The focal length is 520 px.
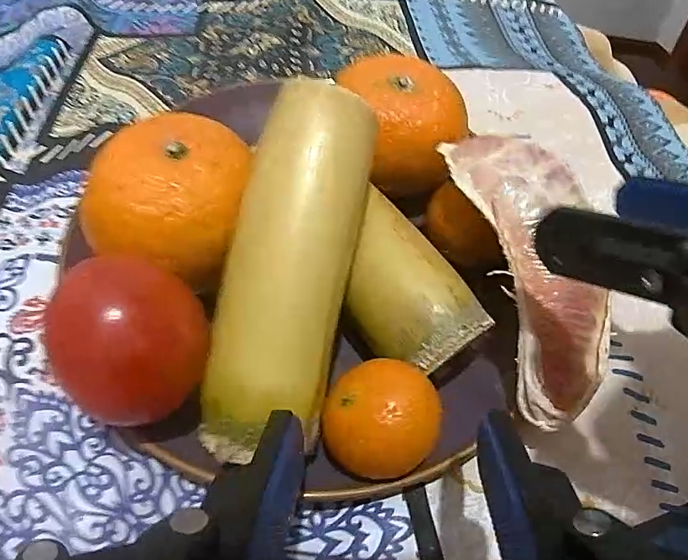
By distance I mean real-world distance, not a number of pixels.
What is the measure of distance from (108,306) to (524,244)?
127 millimetres

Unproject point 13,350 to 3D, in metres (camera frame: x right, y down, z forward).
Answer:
(-0.117, 0.024, 0.155)

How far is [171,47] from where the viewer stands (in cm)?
30.9

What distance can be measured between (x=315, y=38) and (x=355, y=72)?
0.491 feet

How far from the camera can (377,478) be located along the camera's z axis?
14.1cm

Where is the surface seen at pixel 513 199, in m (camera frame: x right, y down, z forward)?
(0.057, -0.028, 0.168)

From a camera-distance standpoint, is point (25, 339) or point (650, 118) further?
point (650, 118)

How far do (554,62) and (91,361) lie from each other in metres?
0.391

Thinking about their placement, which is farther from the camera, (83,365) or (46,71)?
(46,71)

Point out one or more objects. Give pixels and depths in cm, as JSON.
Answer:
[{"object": "small orange", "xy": [382, 420], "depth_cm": 13.3}, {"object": "red tomato", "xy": [128, 340], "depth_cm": 12.0}, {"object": "dark plate", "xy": [367, 493], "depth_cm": 13.8}, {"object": "pomelo segment", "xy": [560, 357], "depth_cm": 15.1}]

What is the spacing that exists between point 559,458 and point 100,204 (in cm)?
17.5

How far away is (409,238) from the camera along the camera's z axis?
6.63 inches

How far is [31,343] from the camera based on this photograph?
0.158 meters

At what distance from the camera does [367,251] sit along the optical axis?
0.531 ft

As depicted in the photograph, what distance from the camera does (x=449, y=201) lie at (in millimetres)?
187

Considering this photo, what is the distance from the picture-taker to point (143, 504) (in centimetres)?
13.9

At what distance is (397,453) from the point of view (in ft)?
0.437

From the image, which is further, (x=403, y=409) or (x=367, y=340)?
(x=367, y=340)
